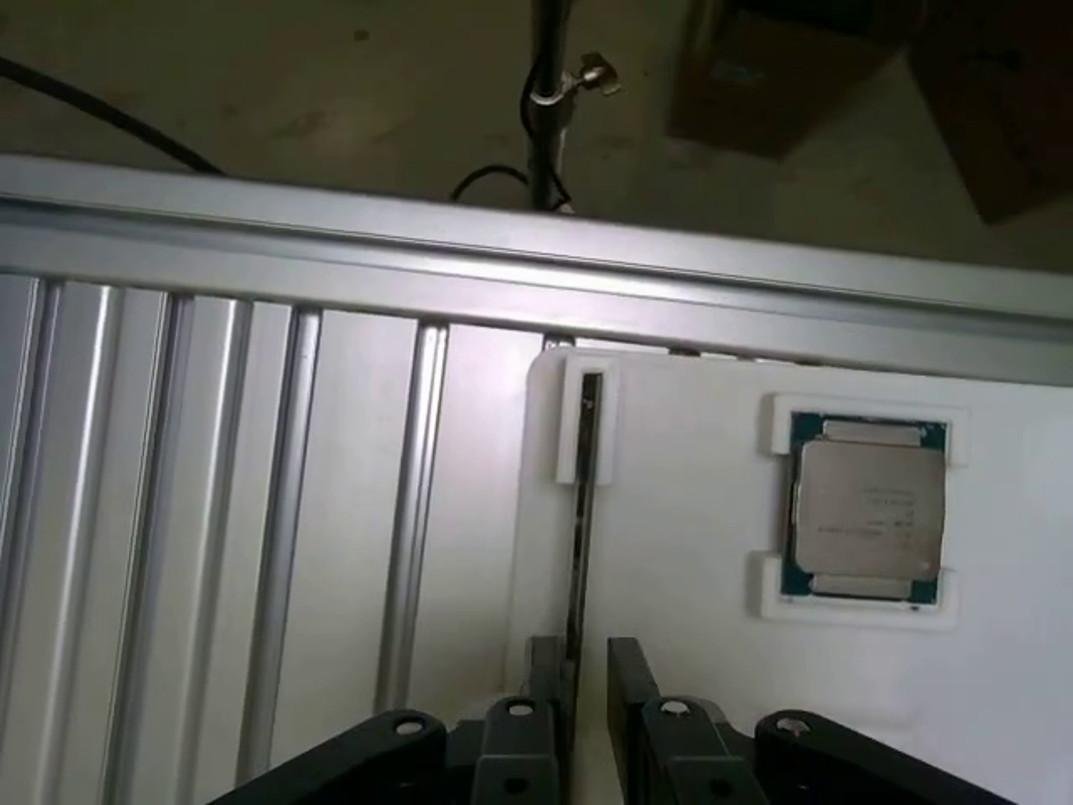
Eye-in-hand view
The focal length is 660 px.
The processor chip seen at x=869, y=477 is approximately 1.7 inches in width.
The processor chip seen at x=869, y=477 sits 7.4 inches from the camera.
